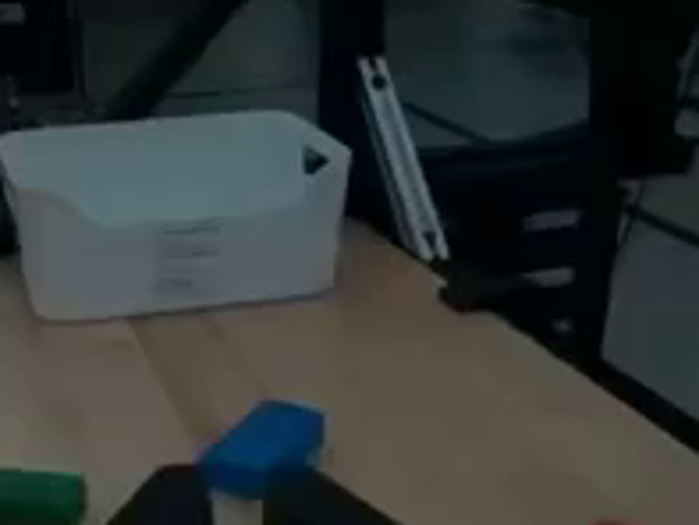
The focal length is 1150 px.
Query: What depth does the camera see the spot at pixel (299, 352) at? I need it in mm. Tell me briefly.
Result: Somewhere near 599 mm.
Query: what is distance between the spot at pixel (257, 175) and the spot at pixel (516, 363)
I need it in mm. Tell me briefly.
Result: 231 mm
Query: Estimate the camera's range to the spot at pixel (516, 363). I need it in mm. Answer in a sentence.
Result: The camera is 597 mm from the spot at pixel (516, 363).
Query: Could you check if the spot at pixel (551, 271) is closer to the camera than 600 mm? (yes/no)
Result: No.
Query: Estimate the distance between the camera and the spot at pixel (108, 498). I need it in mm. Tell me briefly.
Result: 458 mm or so.
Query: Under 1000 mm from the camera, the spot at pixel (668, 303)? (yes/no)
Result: No.
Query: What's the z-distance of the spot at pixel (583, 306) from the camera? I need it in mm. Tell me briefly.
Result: Close to 915 mm.
